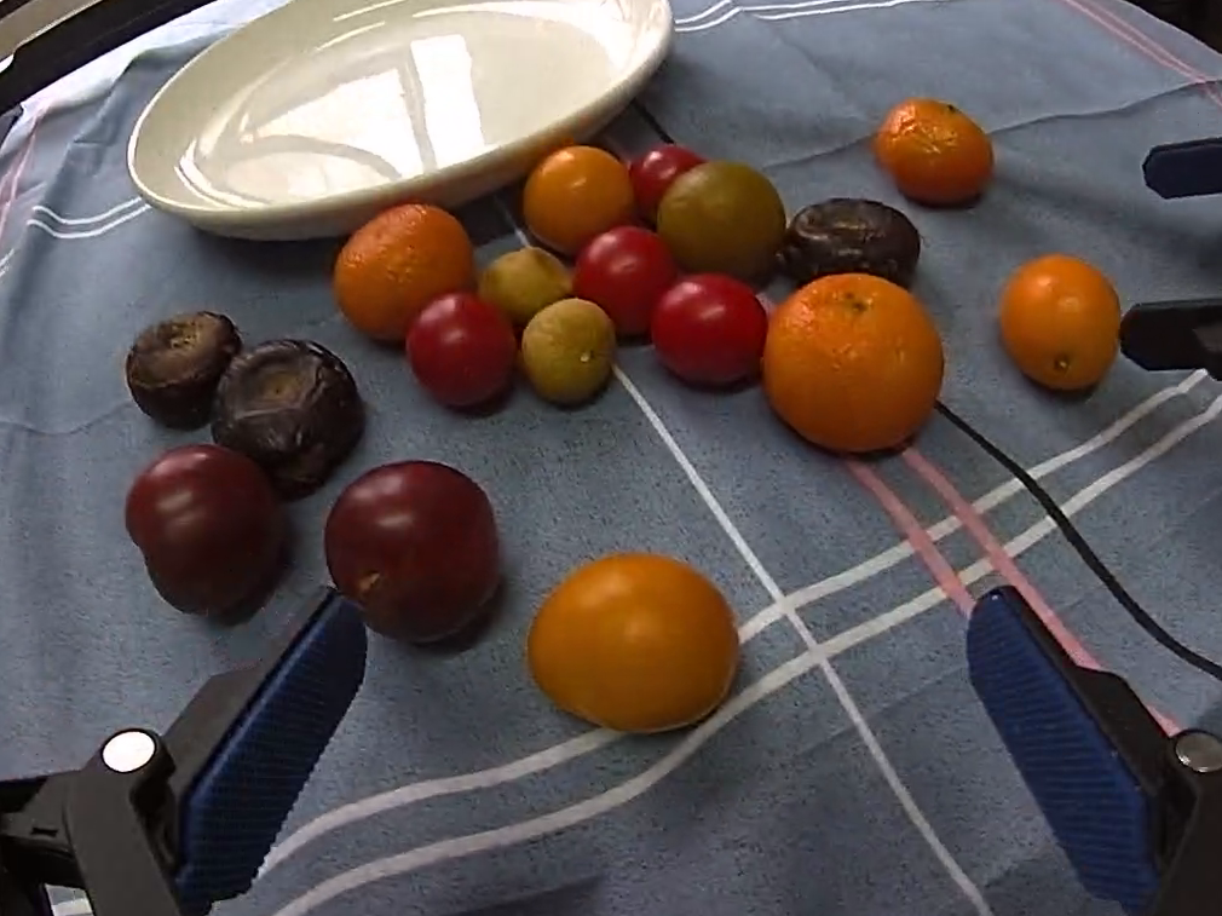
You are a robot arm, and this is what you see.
Check whether the width of the orange at (634,640) is under 7.1cm.
=> yes
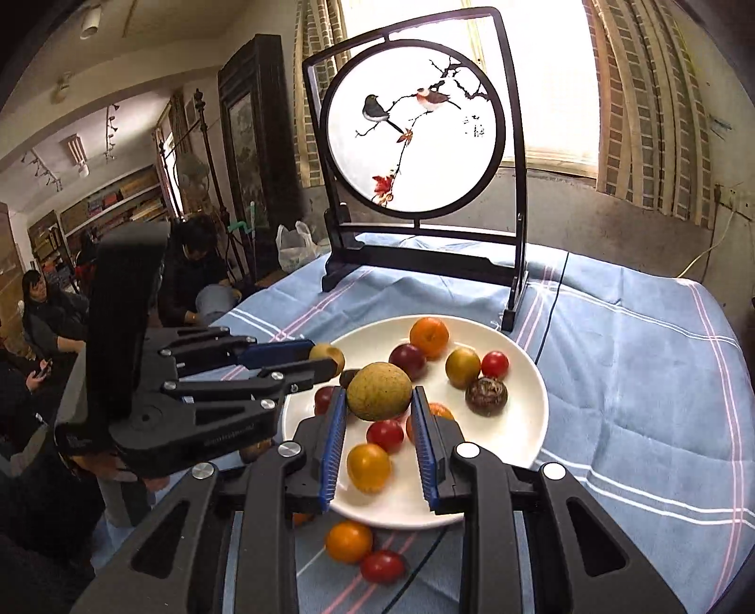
Check whether the width of the tan round fruit at (379,391) is under 7cm.
=> yes
